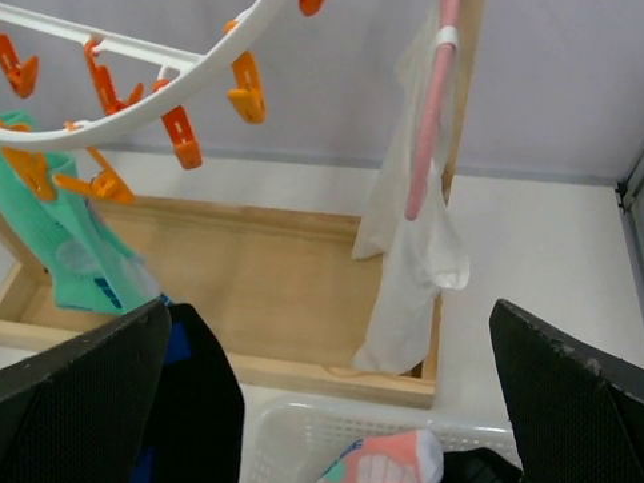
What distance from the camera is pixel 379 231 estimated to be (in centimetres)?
66.4

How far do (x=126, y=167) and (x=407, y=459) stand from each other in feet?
2.182

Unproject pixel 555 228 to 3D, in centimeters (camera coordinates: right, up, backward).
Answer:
(34.1, 1.9, -75.0)

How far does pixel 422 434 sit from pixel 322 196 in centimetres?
42.2

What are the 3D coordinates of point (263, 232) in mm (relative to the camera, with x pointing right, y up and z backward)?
(-85, 13, -764)

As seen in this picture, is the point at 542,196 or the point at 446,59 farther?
the point at 542,196

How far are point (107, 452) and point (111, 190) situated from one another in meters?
0.276

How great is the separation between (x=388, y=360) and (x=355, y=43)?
0.429 m

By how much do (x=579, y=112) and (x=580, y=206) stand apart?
0.456ft

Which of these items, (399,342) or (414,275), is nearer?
(414,275)

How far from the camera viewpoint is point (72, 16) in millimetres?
745

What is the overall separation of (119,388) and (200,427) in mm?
114

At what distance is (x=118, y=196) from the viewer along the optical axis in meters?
0.363

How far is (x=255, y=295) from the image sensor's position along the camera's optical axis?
0.710 m

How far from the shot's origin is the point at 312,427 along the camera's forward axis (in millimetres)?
532

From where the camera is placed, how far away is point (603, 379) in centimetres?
8.7

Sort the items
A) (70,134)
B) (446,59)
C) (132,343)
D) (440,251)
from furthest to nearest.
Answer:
(440,251)
(70,134)
(446,59)
(132,343)

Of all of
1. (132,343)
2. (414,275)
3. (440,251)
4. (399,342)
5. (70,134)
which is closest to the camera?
(132,343)

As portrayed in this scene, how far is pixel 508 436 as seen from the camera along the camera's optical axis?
0.483 meters

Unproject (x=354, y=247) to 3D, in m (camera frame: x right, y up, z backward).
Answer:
(0.044, -0.008, -0.720)

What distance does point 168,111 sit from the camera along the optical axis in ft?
1.007

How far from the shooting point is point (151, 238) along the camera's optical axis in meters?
0.782

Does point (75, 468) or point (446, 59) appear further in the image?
point (446, 59)
